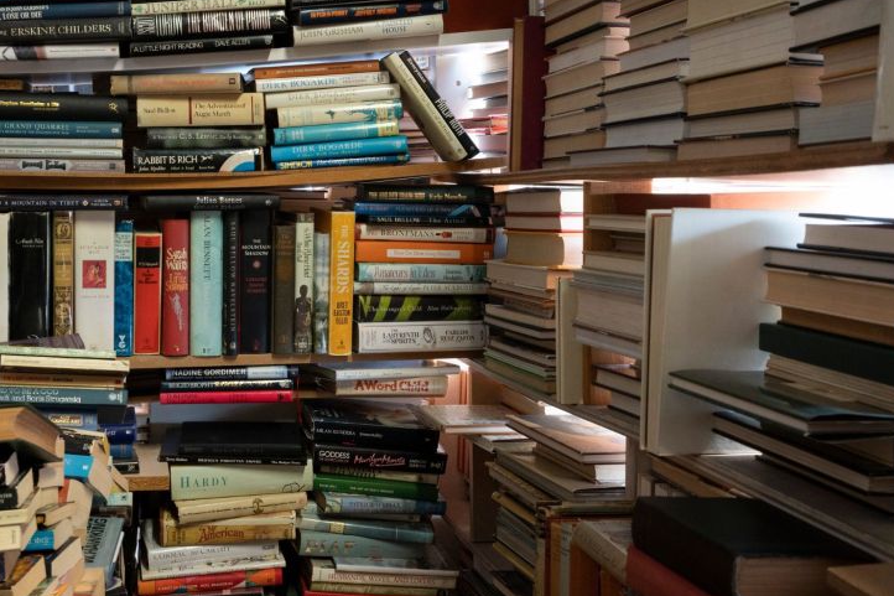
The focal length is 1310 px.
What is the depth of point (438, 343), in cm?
210.0
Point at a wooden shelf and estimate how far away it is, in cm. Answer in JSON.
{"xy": [250, 57], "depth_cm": 209.8}
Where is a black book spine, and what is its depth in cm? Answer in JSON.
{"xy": [211, 24], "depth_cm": 204.9}
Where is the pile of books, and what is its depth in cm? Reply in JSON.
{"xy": [533, 285], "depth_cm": 189.0}
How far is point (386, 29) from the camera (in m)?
2.075
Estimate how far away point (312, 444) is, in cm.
208.1
